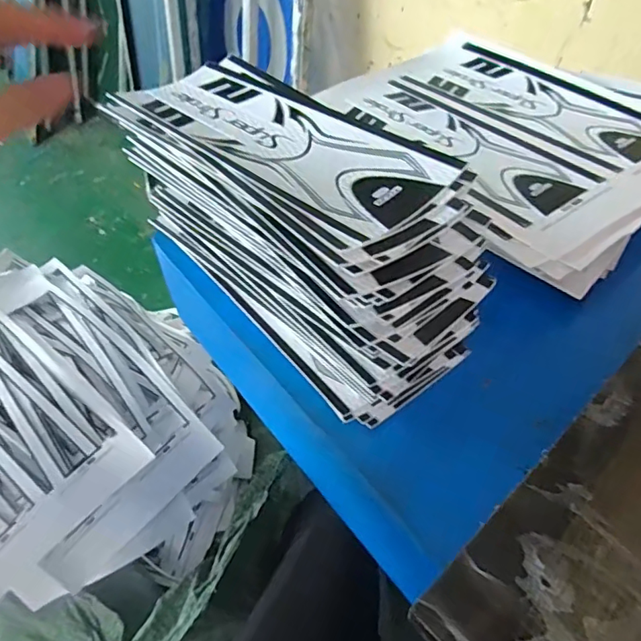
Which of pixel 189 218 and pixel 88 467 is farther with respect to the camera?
pixel 88 467

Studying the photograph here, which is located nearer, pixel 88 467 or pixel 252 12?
pixel 88 467

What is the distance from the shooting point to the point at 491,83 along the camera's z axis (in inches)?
22.52

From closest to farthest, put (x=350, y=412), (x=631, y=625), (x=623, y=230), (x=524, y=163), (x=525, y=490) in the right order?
(x=631, y=625), (x=525, y=490), (x=350, y=412), (x=623, y=230), (x=524, y=163)

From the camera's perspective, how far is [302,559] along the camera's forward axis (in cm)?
57.5

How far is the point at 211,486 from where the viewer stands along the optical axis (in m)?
0.732

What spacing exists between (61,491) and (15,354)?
0.181 m

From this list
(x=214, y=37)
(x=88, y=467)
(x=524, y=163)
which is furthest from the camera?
(x=214, y=37)

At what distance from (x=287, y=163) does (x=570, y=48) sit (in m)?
0.983

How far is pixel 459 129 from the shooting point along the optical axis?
1.675ft

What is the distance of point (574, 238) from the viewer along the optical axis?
1.275ft

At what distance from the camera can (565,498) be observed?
270mm

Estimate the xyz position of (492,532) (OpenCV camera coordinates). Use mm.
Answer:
(84, 104, 260)

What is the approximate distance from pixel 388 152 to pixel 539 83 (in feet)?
1.071

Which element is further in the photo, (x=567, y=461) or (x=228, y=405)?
(x=228, y=405)

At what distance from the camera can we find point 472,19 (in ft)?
3.992

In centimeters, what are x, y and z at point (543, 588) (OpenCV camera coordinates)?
(10.2, 12.2, 24.3)

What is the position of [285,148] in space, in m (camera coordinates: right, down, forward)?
(-0.023, -0.116, 0.358)

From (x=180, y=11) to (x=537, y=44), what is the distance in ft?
3.799

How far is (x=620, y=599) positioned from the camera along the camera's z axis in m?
0.238

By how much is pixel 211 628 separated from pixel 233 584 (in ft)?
0.189

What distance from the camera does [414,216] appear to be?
0.298m

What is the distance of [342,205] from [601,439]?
0.194 m
